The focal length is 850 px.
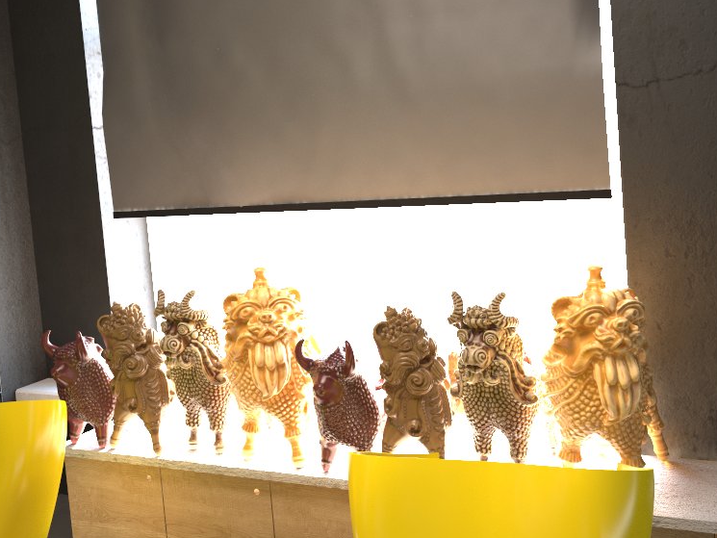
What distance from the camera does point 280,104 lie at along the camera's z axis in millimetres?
3292

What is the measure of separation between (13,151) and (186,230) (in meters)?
1.24

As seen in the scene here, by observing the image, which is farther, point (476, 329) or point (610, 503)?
point (476, 329)

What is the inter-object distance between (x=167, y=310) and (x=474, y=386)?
3.50 ft

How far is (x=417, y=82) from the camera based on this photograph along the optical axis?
3.01 m

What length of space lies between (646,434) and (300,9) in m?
1.97

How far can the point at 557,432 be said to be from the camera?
2.81m

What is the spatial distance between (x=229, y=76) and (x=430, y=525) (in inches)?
84.4

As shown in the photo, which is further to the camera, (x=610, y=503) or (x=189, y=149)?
(x=189, y=149)

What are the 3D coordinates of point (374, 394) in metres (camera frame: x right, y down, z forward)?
(0.05, 0.40, 2.82)

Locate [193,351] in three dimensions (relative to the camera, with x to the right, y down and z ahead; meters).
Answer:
(-0.54, 0.27, 2.88)

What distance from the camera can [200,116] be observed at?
3.46m

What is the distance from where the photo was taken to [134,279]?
4025 mm

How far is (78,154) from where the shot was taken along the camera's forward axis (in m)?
3.84

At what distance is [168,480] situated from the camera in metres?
3.06

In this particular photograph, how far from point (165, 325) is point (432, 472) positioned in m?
1.37

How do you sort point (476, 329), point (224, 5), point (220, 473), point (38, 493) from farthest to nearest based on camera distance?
point (224, 5)
point (220, 473)
point (38, 493)
point (476, 329)

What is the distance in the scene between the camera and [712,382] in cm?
251

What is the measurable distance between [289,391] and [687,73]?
155cm

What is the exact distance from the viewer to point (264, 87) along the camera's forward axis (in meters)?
3.31

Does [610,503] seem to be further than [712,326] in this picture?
No

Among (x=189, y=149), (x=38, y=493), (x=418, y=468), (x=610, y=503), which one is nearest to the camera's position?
(x=610, y=503)

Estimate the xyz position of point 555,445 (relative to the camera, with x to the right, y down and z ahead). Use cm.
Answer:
(62, 55, 269)
